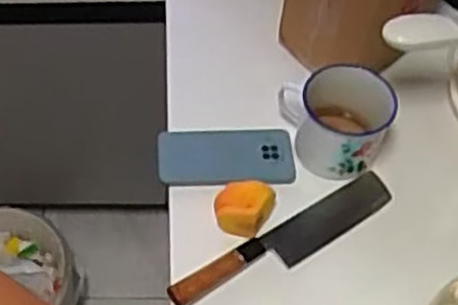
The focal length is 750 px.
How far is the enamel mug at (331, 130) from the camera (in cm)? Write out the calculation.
Edge pixels: (279, 109), (398, 109)
Real span ≈ 14.4 cm
Span in the image = 398 − 279 = 119 px
Depth = focal length × real span / span in the image = 750 × 14.4 / 119 = 90.8 cm
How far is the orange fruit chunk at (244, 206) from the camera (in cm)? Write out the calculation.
Edge pixels: (213, 206), (274, 206)
Real span ≈ 7.2 cm
Span in the image = 274 − 213 = 61 px
Depth = focal length × real span / span in the image = 750 × 7.2 / 61 = 88.5 cm
